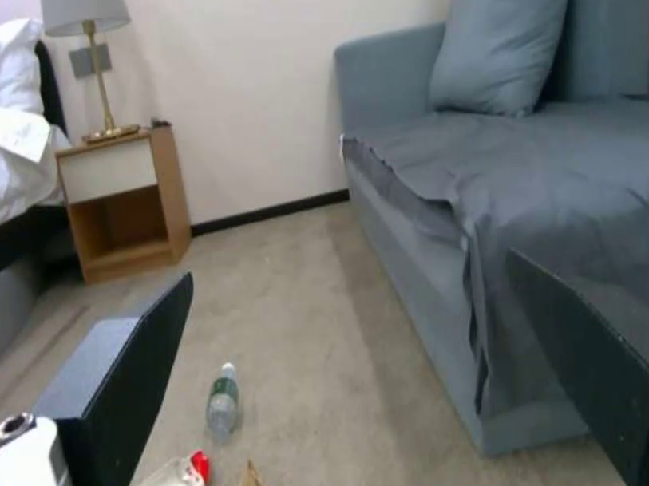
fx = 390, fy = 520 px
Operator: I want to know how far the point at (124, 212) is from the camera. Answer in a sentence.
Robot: The camera is 190.1 cm from the point at (124, 212).
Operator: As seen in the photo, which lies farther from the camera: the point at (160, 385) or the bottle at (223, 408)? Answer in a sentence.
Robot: I think the bottle at (223, 408).
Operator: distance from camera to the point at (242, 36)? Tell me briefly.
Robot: About 182.9 cm.
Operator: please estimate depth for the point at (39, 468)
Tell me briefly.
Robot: Estimated at 6.1 cm.
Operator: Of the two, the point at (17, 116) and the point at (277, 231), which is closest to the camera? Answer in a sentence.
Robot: That's the point at (17, 116).
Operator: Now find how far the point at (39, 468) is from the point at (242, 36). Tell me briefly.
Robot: ~195.5 cm
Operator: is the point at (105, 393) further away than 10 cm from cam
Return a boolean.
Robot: false
